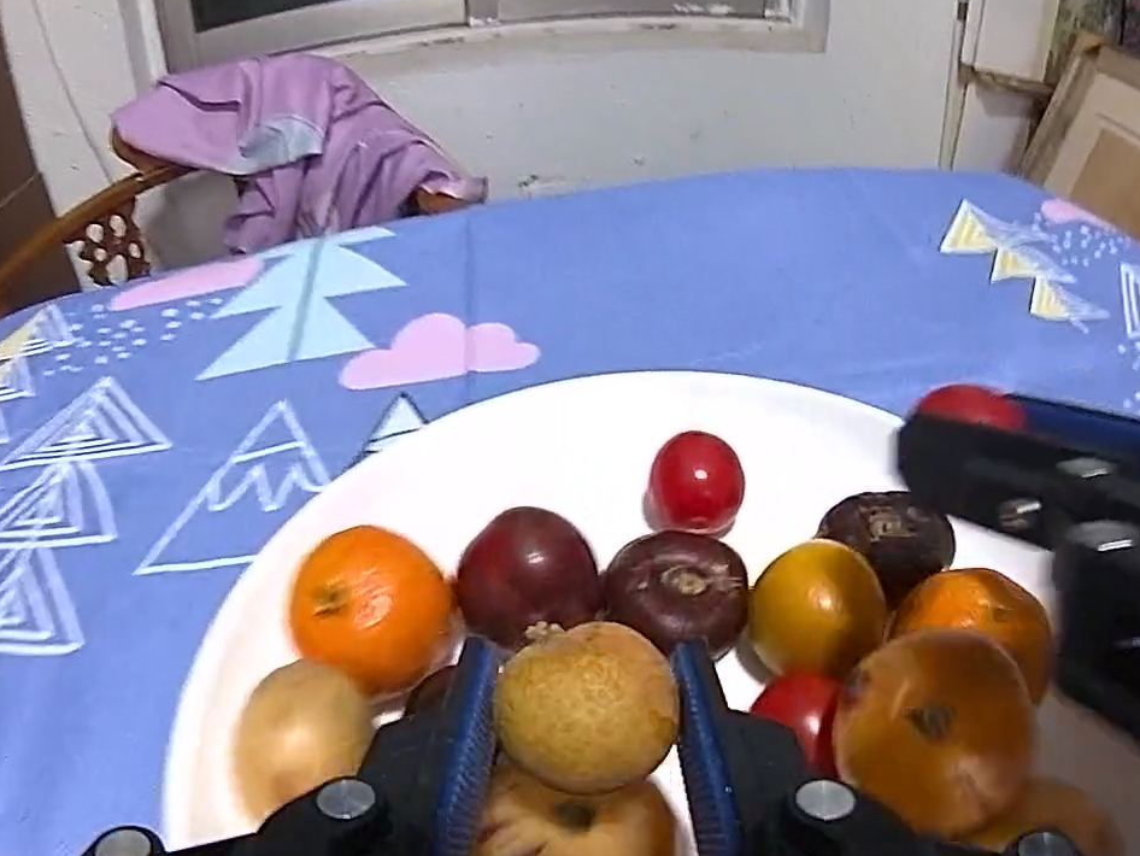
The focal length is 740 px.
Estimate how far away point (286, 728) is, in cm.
14.4
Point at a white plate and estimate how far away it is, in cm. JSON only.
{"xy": [582, 464], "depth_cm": 24.7}
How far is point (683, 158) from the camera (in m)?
1.220
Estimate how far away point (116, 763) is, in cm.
18.4
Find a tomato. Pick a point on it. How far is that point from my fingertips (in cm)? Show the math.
Where the fingertips would meet: pixel (580, 672), depth ~ 13.1 cm
Tomato: pixel (697, 486), depth ~ 22.2 cm
Forward = object depth - fingertip depth = 22.2 - 13.1 = 9.1 cm
Right of the fingertips ~ 3.5 cm
Down from the fingertips ~ -3.3 cm
Straight-line distance = sqrt(forward**2 + right**2 + down**2) = sqrt(9.1**2 + 3.5**2 + (-3.3)**2) = 10.3 cm
